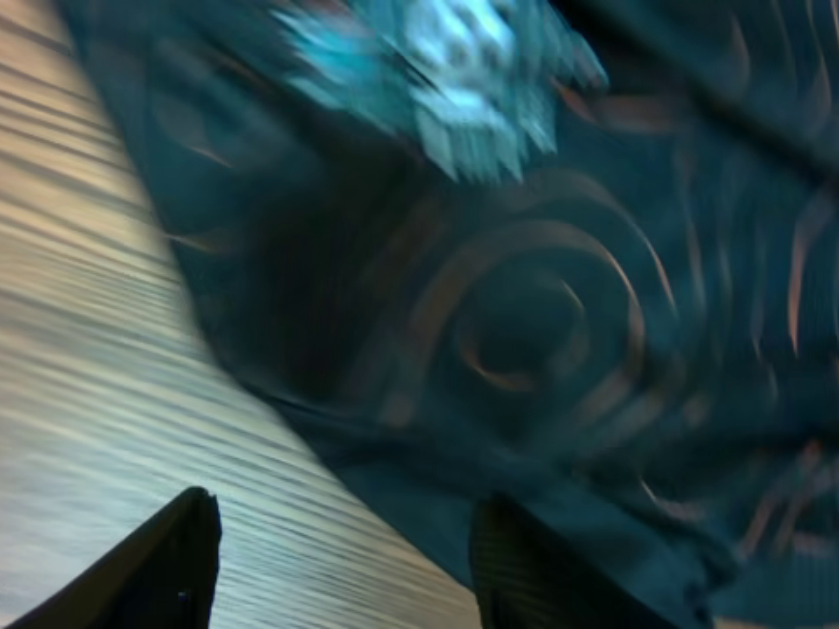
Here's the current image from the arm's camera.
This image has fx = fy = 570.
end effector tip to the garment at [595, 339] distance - 3.9 in
